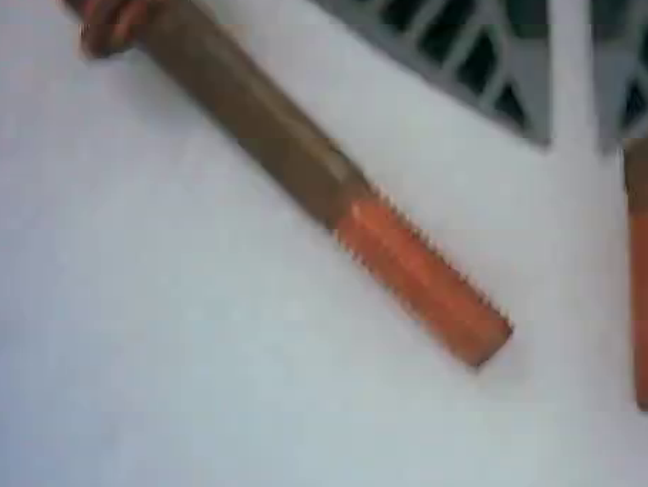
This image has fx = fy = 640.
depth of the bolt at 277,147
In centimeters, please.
roughly 19.1 centimeters

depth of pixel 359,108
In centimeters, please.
roughly 21.4 centimeters

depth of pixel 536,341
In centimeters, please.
roughly 20.1 centimeters

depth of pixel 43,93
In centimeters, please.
roughly 23.1 centimeters

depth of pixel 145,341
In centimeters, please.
roughly 22.2 centimeters

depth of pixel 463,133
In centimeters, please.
roughly 20.8 centimeters

